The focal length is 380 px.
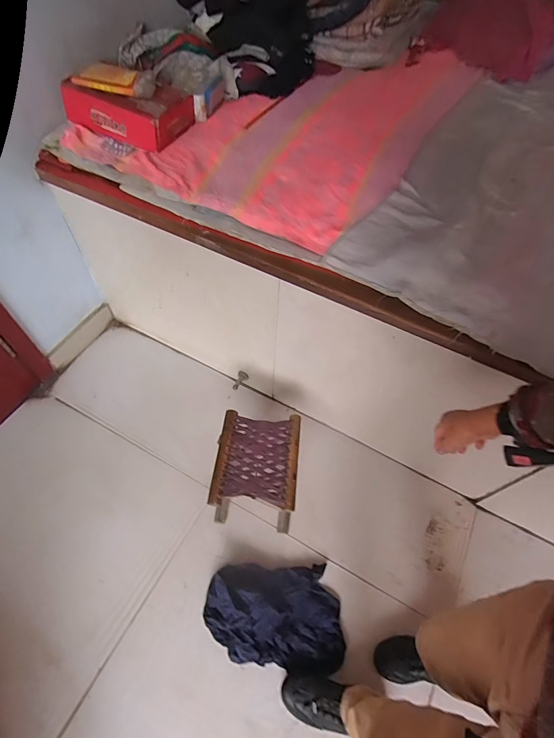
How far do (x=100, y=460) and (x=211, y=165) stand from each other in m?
1.028

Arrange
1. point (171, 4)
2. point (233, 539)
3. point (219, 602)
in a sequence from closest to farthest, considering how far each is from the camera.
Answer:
point (219, 602) → point (233, 539) → point (171, 4)

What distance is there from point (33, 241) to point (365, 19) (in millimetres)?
1460

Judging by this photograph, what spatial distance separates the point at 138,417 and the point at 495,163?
1454 millimetres

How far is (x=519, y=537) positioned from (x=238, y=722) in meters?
0.981

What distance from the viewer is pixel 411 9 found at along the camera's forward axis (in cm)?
158.8

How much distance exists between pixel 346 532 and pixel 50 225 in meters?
1.457

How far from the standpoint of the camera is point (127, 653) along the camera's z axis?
1.007 meters

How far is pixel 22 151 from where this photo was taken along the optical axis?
1.235 metres

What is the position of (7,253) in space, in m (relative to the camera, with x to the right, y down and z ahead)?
(-0.914, -0.391, 1.298)

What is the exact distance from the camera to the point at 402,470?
133.9cm

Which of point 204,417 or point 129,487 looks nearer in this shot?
point 129,487

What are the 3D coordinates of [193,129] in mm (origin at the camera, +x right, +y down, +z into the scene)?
(-250, -721, 1154)

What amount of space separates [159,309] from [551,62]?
6.542ft

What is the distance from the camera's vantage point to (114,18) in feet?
4.204

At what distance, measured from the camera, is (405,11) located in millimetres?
1588

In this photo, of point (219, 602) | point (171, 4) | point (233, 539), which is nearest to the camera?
point (219, 602)

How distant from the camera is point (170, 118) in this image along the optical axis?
1.070 meters

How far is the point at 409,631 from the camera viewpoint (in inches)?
42.19

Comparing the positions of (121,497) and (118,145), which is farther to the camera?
(121,497)

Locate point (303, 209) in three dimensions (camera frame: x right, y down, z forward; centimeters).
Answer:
(6.8, -40.6, 97.3)

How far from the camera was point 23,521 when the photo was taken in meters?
1.257

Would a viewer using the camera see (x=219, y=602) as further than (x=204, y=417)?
No
